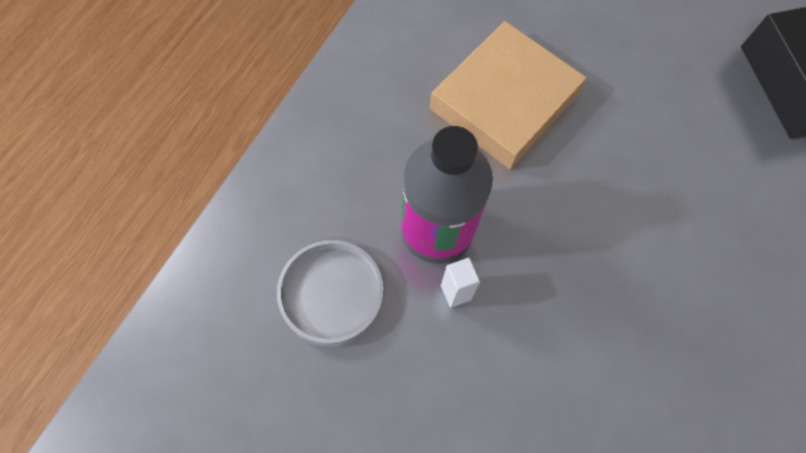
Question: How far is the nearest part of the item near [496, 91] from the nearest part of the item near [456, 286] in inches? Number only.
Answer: 5

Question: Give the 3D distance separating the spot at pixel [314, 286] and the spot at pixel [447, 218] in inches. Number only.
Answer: 6

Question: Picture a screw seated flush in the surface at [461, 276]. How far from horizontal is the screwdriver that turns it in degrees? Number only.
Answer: 89

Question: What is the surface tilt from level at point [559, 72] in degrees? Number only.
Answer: 0

